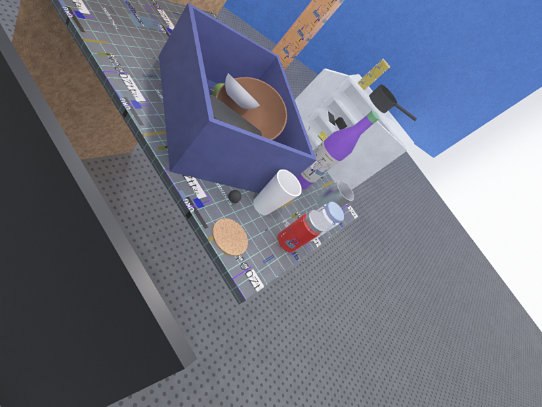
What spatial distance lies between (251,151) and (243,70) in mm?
403

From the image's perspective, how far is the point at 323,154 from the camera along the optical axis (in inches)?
38.10

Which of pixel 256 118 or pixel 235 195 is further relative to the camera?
pixel 256 118

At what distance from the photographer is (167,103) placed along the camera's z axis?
84.4cm

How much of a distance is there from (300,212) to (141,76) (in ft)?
1.79

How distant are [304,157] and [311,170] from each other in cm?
18.2

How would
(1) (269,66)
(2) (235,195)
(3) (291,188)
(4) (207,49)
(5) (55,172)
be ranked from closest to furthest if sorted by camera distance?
(5) (55,172) → (2) (235,195) → (3) (291,188) → (4) (207,49) → (1) (269,66)

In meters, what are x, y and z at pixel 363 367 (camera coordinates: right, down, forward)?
(0.564, 0.998, 2.126)

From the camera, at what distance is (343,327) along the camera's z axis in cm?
219.7

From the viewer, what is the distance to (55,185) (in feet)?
1.57

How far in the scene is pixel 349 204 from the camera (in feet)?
3.94

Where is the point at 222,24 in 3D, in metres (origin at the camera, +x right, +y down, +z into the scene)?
(-0.127, -0.471, 0.916)

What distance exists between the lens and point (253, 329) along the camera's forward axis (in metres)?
1.76

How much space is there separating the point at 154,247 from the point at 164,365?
1296mm

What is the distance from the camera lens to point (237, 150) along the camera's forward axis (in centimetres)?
75.1

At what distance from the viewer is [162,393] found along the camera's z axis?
134.8cm

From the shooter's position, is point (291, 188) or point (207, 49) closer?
point (291, 188)
